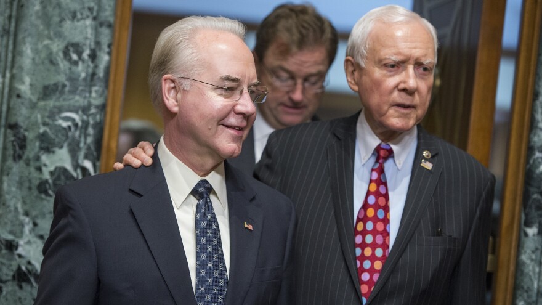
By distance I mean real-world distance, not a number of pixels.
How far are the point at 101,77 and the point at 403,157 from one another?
4.19 ft

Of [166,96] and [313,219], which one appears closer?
[166,96]

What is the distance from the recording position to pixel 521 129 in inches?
122

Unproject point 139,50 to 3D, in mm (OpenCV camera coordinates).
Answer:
(-1115, -861, 6062)

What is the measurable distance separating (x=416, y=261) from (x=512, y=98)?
42.4 inches

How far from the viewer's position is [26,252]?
116 inches

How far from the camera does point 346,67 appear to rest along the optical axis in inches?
109

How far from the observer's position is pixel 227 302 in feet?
6.77

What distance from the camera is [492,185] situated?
2.65 meters

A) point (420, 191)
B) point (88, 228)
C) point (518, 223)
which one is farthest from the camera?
point (518, 223)

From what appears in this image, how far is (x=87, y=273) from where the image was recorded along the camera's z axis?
194cm

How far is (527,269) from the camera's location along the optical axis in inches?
121

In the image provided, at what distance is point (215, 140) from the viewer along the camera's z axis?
6.94ft

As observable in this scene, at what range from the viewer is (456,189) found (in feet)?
8.54

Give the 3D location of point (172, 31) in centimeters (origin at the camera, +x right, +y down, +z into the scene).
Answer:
(-31, -37, 221)

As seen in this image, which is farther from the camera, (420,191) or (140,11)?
(140,11)

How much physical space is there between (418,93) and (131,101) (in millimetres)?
3743

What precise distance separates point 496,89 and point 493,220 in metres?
0.63

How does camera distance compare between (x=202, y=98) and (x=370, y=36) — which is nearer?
(x=202, y=98)

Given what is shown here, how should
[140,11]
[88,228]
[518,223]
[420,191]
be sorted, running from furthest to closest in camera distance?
[140,11] > [518,223] > [420,191] > [88,228]

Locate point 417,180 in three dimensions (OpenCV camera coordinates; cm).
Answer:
(53, 10, 258)

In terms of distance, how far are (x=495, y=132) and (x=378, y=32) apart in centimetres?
115

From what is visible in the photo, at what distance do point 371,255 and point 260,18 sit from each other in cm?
320
